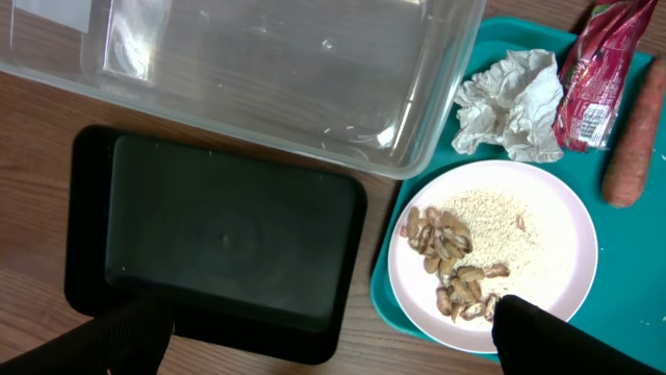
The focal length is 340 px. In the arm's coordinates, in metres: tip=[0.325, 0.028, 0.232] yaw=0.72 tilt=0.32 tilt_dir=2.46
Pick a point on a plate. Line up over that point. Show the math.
Plate: pixel (516, 178)
Spot straight below the gripper: (346, 190)
Error right in the picture ≈ 0.153 m
Error up in the picture ≈ 0.016 m
Picture right, in the arm's axes = (cos(yaw), sin(yaw)) = (cos(0.72), sin(0.72)) = (0.752, 0.659)
Picture up, in the arm's axes = (-sin(yaw), cos(yaw)) = (-0.659, 0.752)
Move = error right × picture right + error up × picture up = 0.153 × (0.752, 0.659) + 0.016 × (-0.659, 0.752) = (0.105, 0.113) m
New position = tip + move = (0.325, 0.028) + (0.105, 0.113) = (0.430, 0.141) m
Length of the move = √(0.105² + 0.113²) = 0.154 m
Already lined up (within 0.02 m)? 0.154 ≥ 0.02, so no
